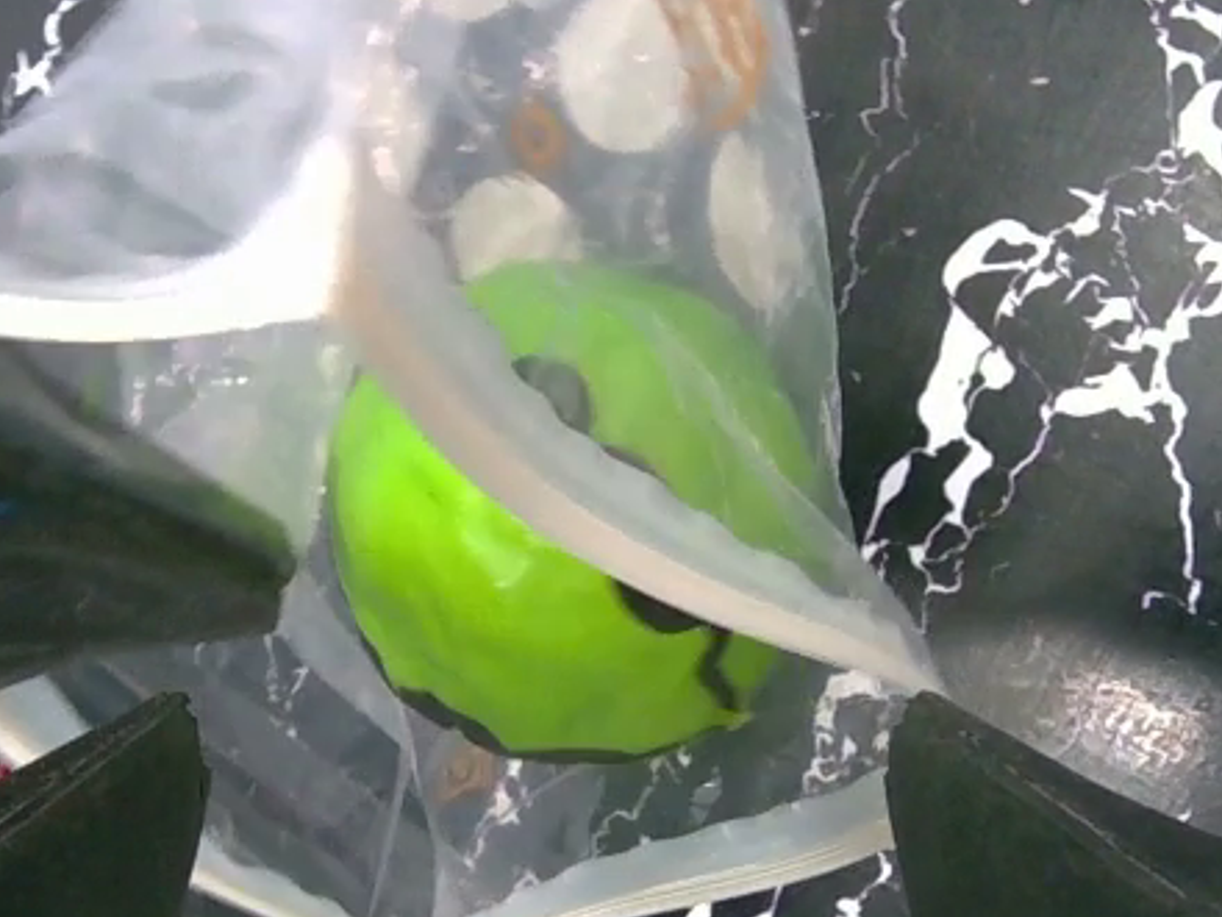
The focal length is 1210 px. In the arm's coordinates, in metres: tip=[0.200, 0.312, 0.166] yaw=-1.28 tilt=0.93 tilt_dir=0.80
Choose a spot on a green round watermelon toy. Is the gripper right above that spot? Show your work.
Green round watermelon toy: at (551, 662)
Where the gripper would land: (682, 670)
Offset right in the image ≈ -0.015 m
Offset up in the image ≈ 0.002 m
Image right, in the arm's axes = (cos(yaw), sin(yaw)) = (cos(-1.28), sin(-1.28)) = (0.287, -0.958)
Image up, in the arm's axes = (-sin(yaw), cos(yaw)) = (0.958, 0.287)
Move = offset right × image right + offset up × image up = -0.015 × (0.287, -0.958) + 0.002 × (0.958, 0.287) = (-0.002, 0.015) m
Target = tip + move = (0.200, 0.312) + (-0.002, 0.015) = (0.198, 0.327) m
Length of the move = √((-0.002)² + 0.015²) = 0.015 m
Lined up (within 0.02 m)? 0.015 < 0.02, so yes
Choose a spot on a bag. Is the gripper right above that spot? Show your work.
Bag: at (265, 295)
Where the gripper would land: (682, 670)
Offset right in the image ≈ 0.006 m, ignoring height (the point only appears left of the landing spot because of the viewpoint)
Offset up in the image ≈ 0.046 m
Image right, in the arm's axes = (cos(yaw), sin(yaw)) = (cos(-1.28), sin(-1.28)) = (0.287, -0.958)
Image up, in the arm's axes = (-sin(yaw), cos(yaw)) = (0.958, 0.287)
Move = offset right × image right + offset up × image up = 0.006 × (0.287, -0.958) + 0.046 × (0.958, 0.287) = (0.046, 0.007) m
Target = tip + move = (0.200, 0.312) + (0.046, 0.007) = (0.246, 0.319) m
Length of the move = √(0.046² + 0.007²) = 0.047 m
Lined up (within 0.02 m)? 0.047 ≥ 0.02, so no
